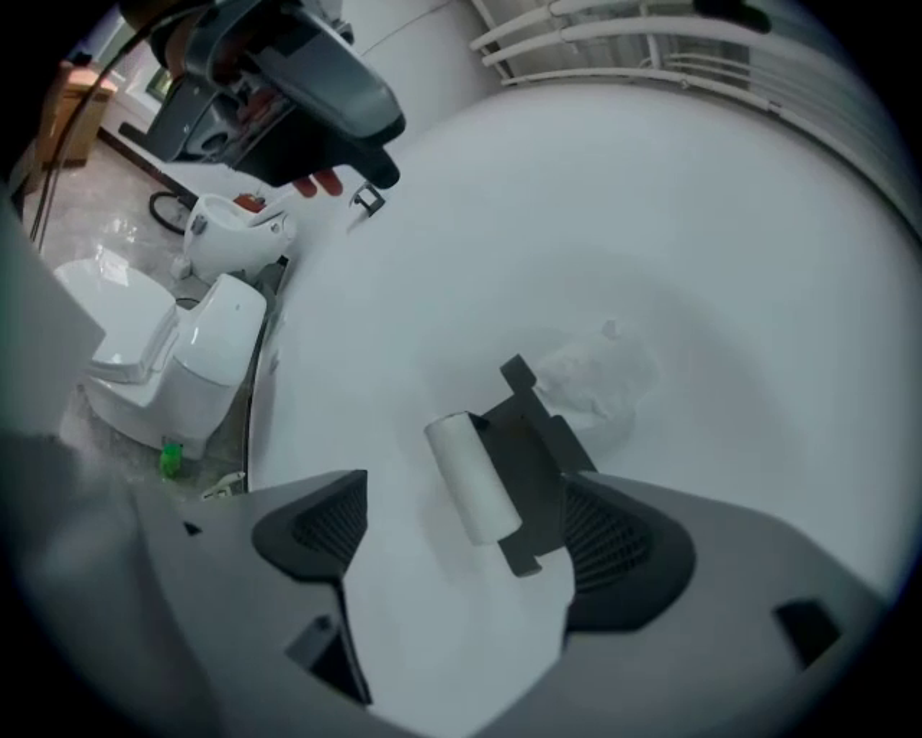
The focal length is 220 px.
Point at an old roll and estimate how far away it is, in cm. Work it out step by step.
Location: (473, 474)
Endpoints: (448, 489), (494, 467)
Span in the image = √((494 - 448)² + (489 - 467)²) = 51 px
Real span ≈ 3.7 cm
Depth = focal length × real span / span in the image = 220 × 3.7 / 51 = 16.0 cm
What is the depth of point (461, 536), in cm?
21.0
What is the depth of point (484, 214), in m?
0.388
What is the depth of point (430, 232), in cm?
45.8
